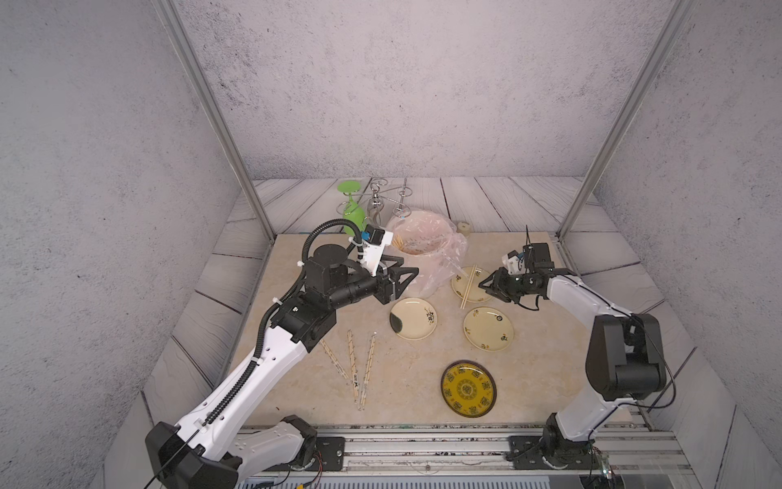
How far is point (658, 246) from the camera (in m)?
0.81
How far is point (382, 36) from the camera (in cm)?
76.9
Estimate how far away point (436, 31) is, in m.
0.76
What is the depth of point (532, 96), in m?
0.88
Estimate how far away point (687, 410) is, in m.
0.64
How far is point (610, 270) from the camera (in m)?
1.00
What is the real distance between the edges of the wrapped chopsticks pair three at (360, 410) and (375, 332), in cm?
22.3
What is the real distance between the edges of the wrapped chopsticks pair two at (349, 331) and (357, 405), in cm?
21.2
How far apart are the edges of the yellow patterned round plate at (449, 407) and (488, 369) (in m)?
0.15
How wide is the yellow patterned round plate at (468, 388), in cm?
15.0
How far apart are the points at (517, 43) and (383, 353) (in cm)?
91.2
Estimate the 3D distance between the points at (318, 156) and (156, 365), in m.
0.72
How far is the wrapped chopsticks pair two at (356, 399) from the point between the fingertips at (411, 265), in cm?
42.9
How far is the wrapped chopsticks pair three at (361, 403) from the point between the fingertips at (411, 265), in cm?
42.9
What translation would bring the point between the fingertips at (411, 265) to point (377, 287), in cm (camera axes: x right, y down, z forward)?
-6.8, 4.2, -6.5
